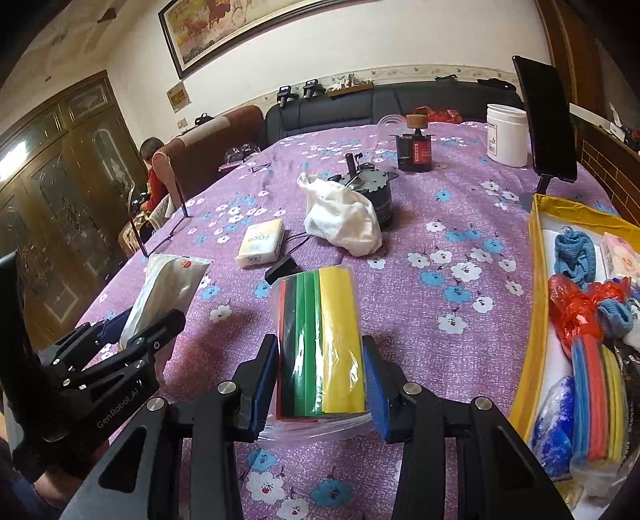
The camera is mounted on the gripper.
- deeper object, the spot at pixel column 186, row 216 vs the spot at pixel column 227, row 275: the spot at pixel column 186, row 216
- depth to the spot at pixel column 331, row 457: 12 centimetres
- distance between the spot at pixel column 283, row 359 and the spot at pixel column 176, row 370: 15 centimetres
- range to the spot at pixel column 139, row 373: 10 centimetres
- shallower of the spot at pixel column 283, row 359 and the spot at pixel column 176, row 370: the spot at pixel column 283, row 359
